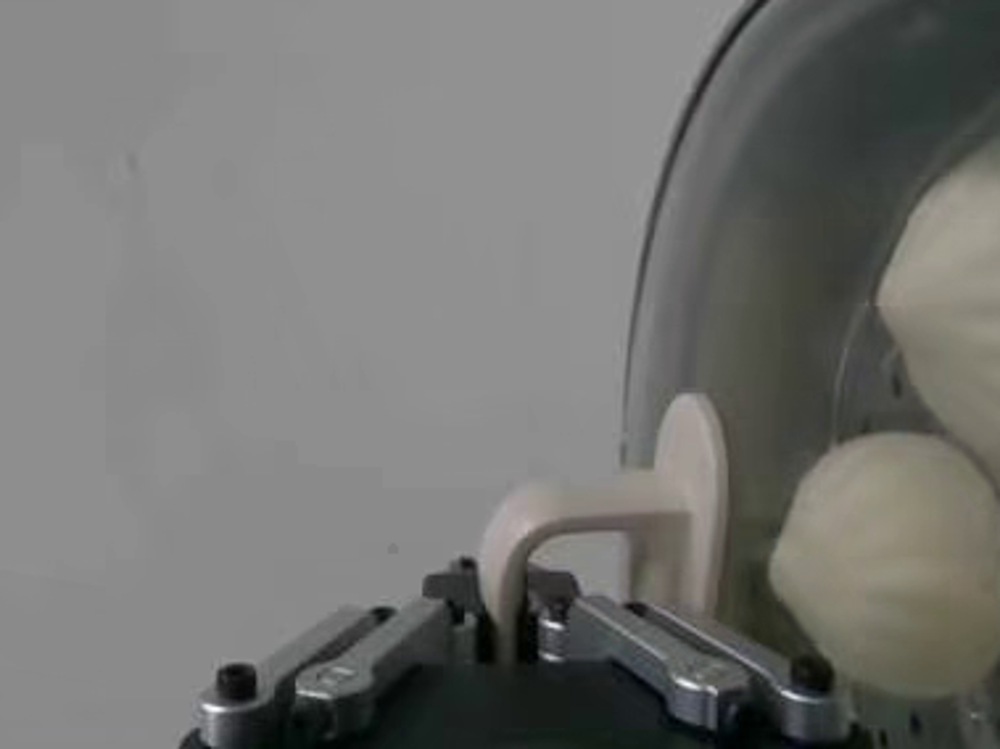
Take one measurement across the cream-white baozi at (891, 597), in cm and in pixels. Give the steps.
True span: about 7.2 cm
Endpoints: (891, 433), (891, 692)
Span in pixels = 692 - 433 = 259 px
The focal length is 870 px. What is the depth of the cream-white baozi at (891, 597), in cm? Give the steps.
Distance from the camera = focal length * true span / span in pixels = 870 * 7.2 / 259 = 24.2 cm
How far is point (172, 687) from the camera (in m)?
0.528
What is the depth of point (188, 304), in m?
0.494
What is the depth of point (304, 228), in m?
0.488
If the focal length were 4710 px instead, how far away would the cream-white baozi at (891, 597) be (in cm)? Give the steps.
Distance from the camera = focal length * true span / span in pixels = 4710 * 7.2 / 259 = 130.9 cm
